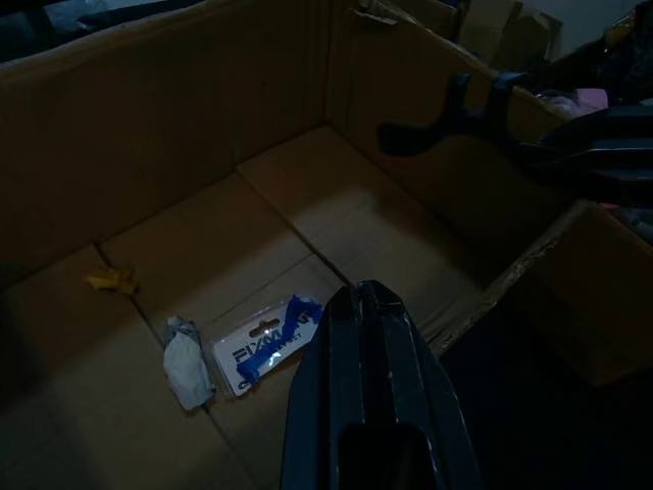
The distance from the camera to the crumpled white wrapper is 32.6 cm.
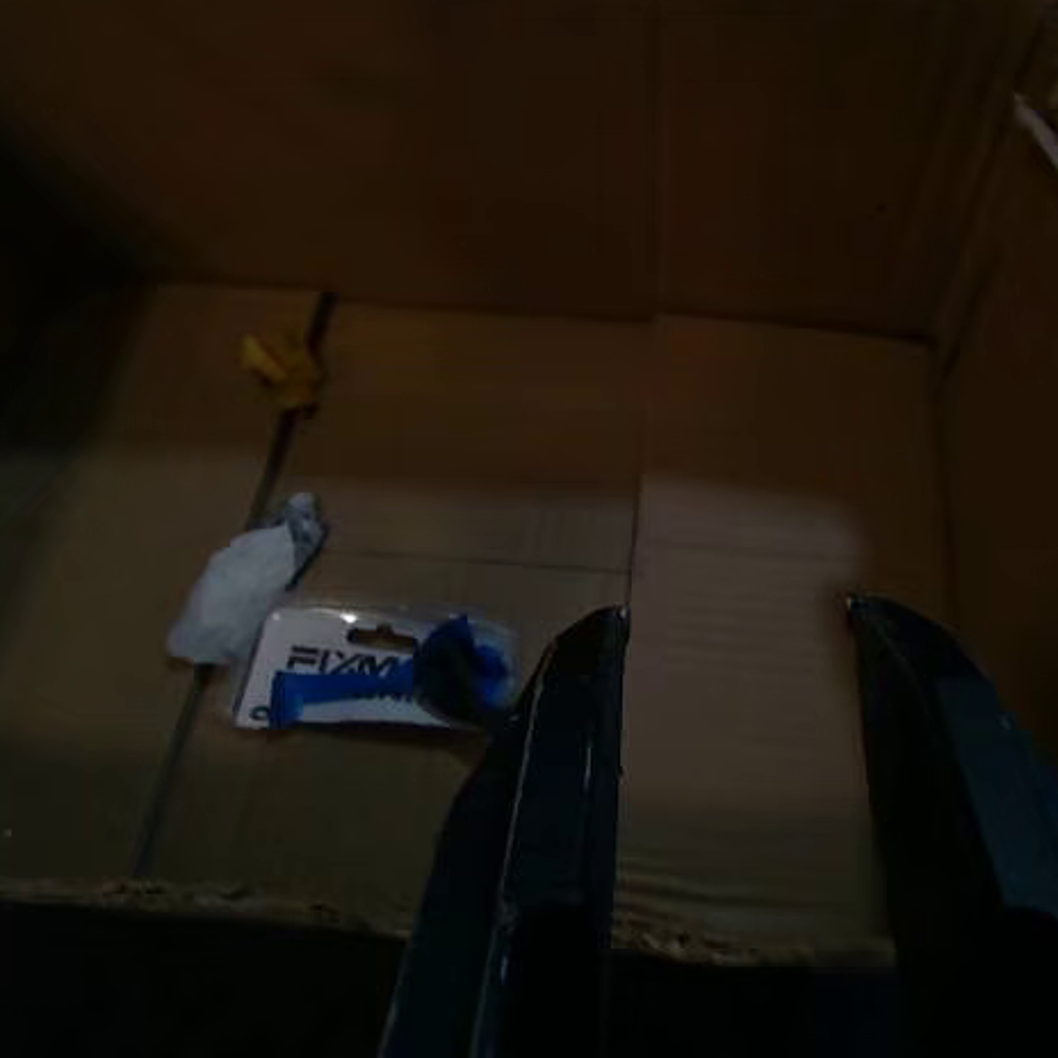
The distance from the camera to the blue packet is 34.5 cm.
